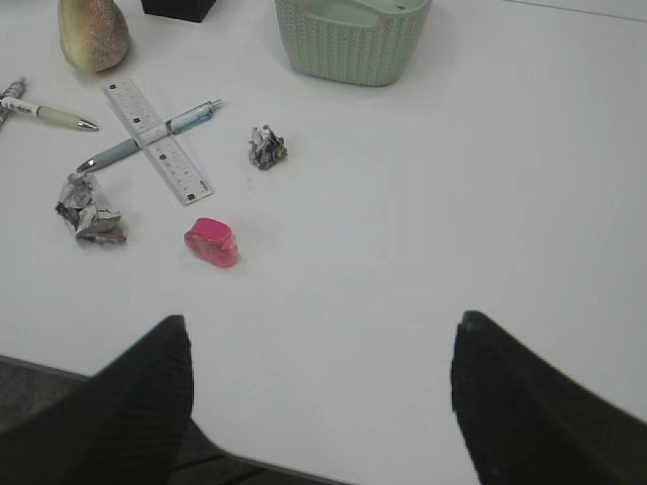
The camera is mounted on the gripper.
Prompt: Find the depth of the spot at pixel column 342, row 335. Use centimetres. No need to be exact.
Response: 36 cm from the camera.

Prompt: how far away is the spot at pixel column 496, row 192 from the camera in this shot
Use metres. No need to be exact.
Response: About 0.45 m from the camera.

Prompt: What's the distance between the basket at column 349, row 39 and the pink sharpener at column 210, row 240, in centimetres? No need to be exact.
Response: 24 cm

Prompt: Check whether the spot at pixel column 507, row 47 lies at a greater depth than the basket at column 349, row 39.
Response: Yes

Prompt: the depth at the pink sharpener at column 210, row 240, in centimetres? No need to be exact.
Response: The depth is 36 cm.

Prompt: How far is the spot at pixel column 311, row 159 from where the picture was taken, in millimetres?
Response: Depth: 463 mm.

